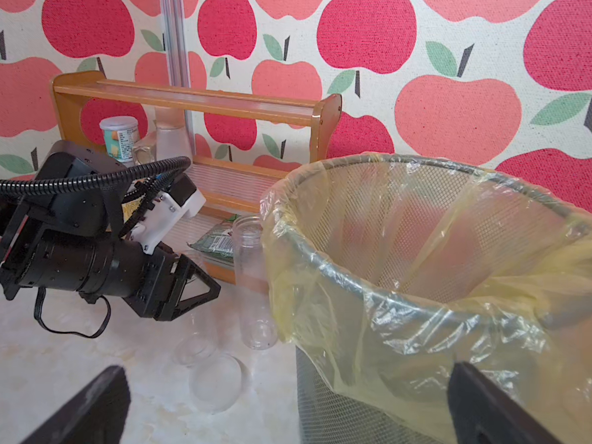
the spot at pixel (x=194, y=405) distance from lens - 41.9 cm
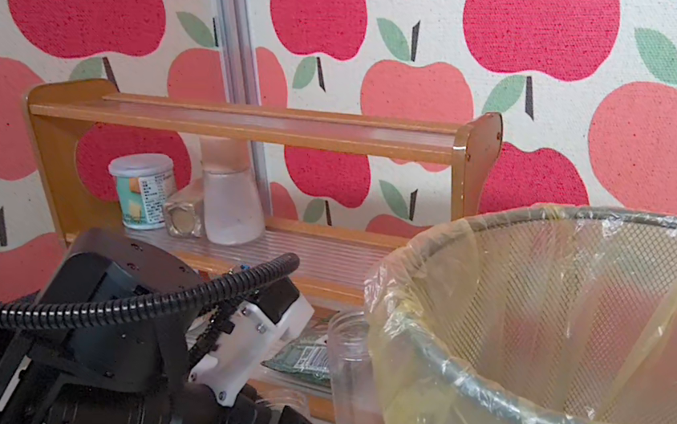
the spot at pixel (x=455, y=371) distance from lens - 20.0 cm
